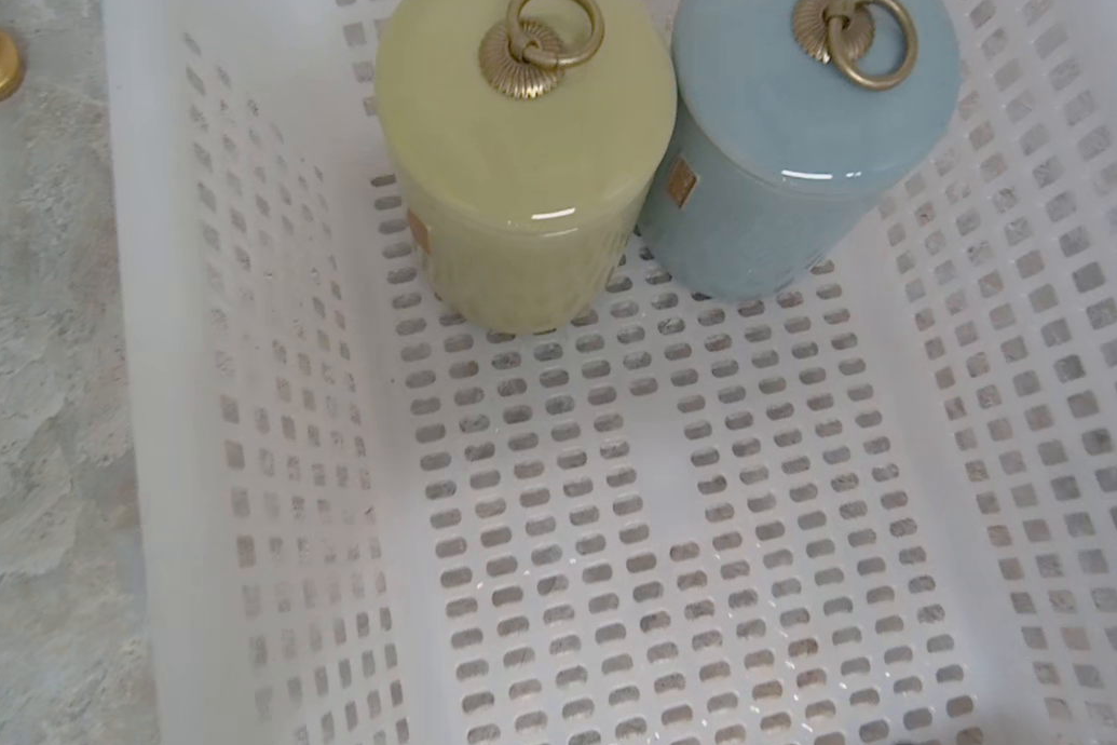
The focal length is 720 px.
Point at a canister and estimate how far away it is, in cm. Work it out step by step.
Position in the image: (816, 39)
Edge pixels: (681, 94), (938, 139)
Span in pixels = √((938 - 681)² + (139 - 94)²) = 261 px
Real span ≈ 6.9 cm
Depth = focal length × real span / span in pixels = 720 × 6.9 / 261 = 19.0 cm
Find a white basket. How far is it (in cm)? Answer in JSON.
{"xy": [572, 593], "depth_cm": 24.6}
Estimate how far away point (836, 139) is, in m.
0.189
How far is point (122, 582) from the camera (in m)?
0.242
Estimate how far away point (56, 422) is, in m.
0.252
